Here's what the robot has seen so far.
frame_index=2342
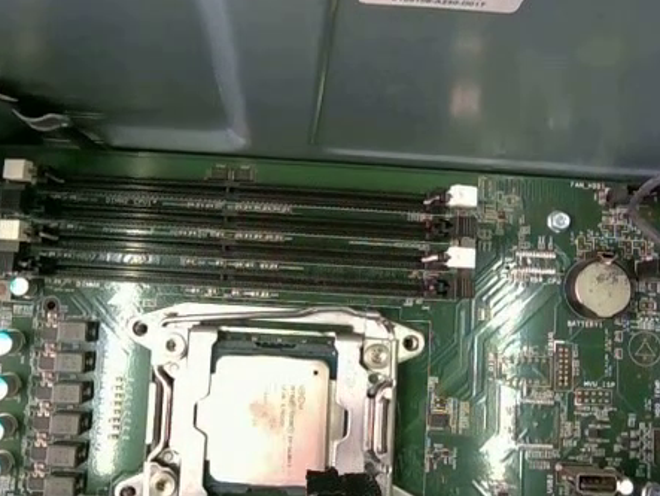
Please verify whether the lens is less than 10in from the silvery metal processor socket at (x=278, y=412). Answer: yes
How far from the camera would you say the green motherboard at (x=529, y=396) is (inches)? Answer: 8.2in
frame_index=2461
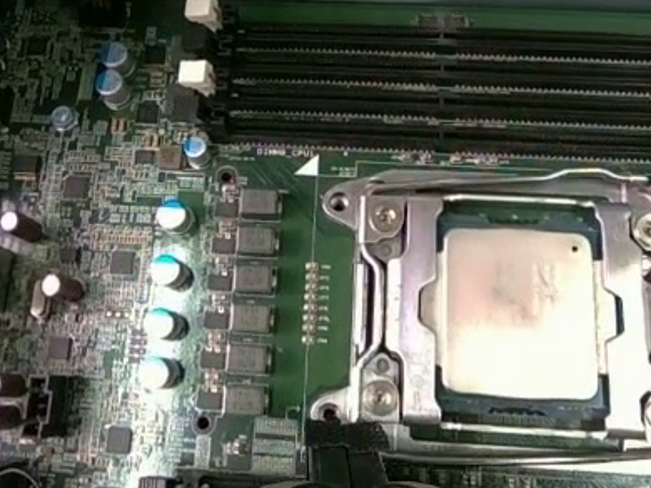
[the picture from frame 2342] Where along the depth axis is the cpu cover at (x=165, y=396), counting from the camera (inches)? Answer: 7.6in
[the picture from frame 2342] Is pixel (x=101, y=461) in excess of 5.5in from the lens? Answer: yes
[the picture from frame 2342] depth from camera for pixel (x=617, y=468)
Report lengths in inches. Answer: 8.1in
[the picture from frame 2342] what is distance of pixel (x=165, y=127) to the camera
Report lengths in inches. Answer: 7.9in
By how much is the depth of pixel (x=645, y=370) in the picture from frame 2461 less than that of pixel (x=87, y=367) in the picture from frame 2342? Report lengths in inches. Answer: 1.1in
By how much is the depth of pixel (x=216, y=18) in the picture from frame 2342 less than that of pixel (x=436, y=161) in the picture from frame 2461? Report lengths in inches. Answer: 2.4in
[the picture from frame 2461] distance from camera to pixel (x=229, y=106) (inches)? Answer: 7.2in
